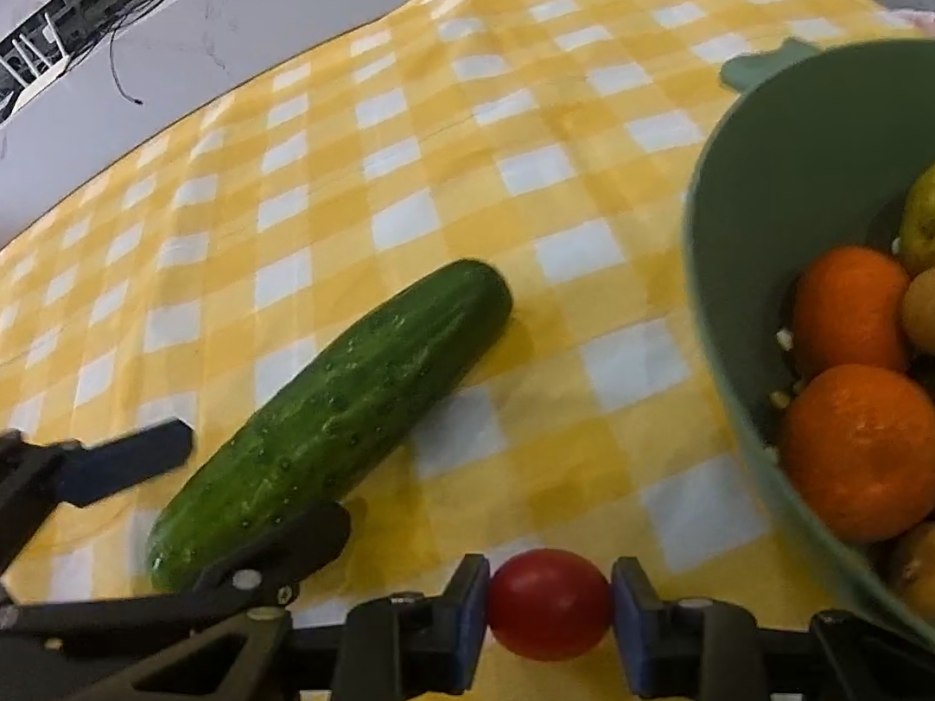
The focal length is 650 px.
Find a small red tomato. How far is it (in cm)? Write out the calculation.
Position in the image: (550, 607)
Opposite edges: (549, 549), (549, 660)
Span in the image = 660 − 549 = 111 px
Real span ≈ 2.4 cm
Distance from the camera = focal length × real span ÷ span in the image = 650 × 2.4 ÷ 111 = 14.1 cm
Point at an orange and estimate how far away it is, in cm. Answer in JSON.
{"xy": [861, 447], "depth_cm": 13.7}
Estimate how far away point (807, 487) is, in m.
0.146
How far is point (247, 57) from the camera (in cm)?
126.2
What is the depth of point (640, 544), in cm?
17.5
